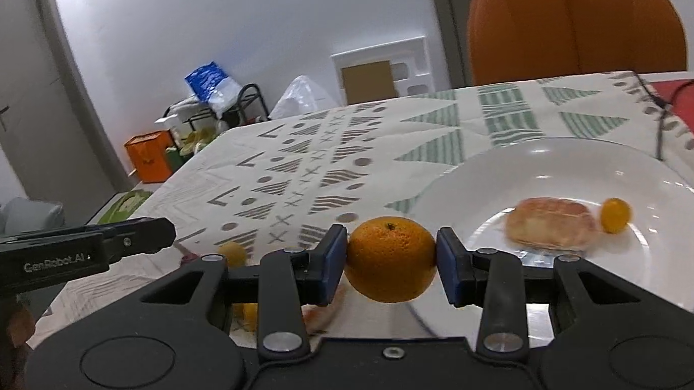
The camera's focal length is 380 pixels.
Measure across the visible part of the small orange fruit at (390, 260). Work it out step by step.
Actual size ≈ 3.0 cm
Opposite edges: (390, 216), (390, 302)
Size in pixels = 302 − 216 = 86 px
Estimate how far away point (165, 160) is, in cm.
214.4
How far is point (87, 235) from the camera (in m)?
0.12
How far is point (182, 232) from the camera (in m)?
0.36
